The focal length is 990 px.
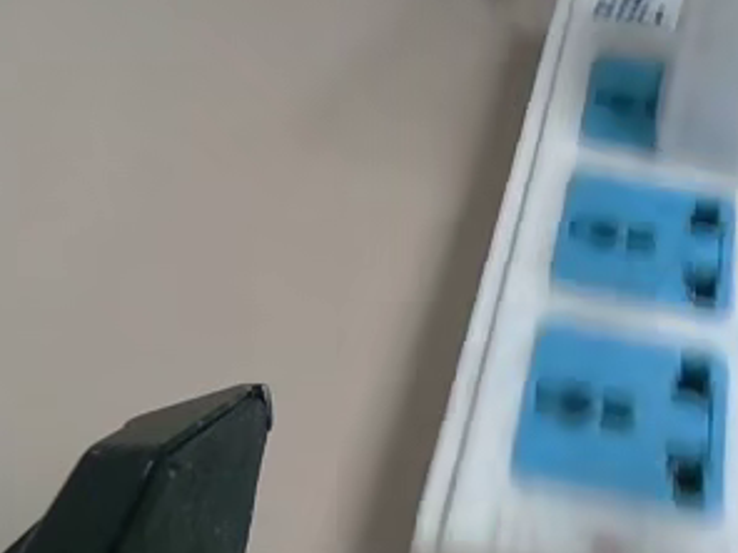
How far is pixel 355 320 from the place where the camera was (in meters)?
0.21

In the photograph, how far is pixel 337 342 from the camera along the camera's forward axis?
0.681ft

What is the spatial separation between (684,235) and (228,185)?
4.33 inches

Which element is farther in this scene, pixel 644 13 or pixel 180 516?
pixel 644 13

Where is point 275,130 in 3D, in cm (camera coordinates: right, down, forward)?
(-2.2, -3.6, 25.3)

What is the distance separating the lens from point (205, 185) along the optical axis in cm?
24.0

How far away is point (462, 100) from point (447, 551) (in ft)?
0.49

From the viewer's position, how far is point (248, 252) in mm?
225

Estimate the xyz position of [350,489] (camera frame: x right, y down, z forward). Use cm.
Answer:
(-0.3, 4.0, 18.3)

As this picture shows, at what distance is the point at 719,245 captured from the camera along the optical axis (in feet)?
0.59

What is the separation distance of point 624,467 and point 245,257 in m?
0.11

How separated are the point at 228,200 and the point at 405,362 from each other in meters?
0.06

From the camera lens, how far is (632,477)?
5.74 inches

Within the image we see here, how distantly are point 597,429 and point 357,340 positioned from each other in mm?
69

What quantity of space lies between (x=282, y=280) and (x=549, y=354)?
77 millimetres

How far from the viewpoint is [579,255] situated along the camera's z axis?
0.581ft

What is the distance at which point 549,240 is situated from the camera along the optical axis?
181mm

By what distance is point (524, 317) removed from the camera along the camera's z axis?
0.17m

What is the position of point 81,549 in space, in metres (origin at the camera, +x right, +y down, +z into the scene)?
(-0.020, 0.019, 0.070)
